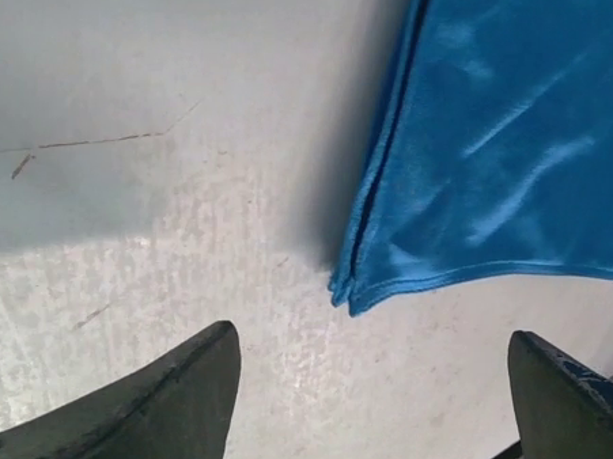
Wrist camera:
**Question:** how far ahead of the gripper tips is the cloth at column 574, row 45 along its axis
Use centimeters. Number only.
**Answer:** 13.1

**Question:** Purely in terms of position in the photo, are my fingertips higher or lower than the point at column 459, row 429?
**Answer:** higher

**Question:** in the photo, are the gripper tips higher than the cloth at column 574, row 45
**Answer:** no

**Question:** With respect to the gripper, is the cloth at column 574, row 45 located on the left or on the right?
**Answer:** right

